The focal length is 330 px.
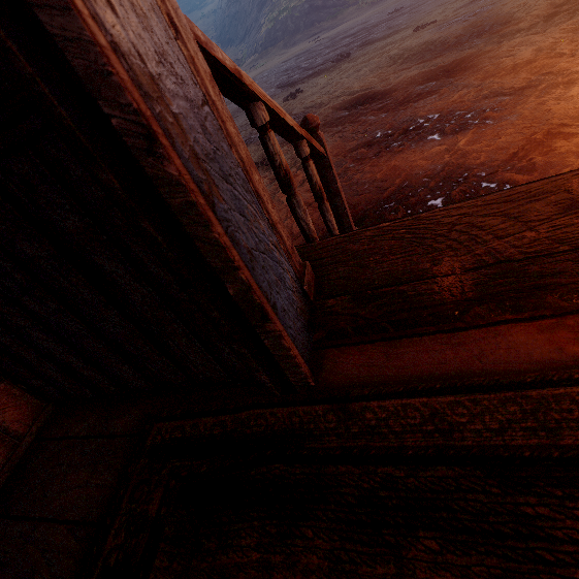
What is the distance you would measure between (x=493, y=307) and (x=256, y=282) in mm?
1757

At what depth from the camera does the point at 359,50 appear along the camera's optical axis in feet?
31.8

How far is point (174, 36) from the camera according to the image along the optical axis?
0.63 m

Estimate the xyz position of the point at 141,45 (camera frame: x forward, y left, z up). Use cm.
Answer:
(53, 25, 41)

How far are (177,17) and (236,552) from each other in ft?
3.67

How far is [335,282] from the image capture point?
3.73 feet

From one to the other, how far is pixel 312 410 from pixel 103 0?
2.98ft

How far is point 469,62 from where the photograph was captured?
5.13m

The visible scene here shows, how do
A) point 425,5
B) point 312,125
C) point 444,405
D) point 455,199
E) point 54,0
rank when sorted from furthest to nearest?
1. point 425,5
2. point 455,199
3. point 312,125
4. point 444,405
5. point 54,0

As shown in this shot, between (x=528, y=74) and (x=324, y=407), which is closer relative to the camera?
(x=324, y=407)

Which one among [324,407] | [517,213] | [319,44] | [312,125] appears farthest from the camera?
[319,44]

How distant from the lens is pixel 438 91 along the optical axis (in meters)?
4.78

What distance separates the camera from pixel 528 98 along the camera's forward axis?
3.57 meters

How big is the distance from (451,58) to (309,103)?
289 cm

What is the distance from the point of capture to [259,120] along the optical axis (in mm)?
1155

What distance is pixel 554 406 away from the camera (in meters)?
0.68

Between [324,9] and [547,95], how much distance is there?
22204 mm

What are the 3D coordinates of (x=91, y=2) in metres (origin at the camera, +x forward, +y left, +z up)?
(0.44, 0.28, 0.41)

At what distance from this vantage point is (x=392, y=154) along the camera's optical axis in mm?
3914

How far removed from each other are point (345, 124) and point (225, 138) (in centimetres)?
522

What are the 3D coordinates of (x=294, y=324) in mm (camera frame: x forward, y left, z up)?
(935, -12, -97)

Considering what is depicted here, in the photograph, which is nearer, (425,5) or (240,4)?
(425,5)

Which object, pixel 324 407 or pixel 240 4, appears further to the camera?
pixel 240 4
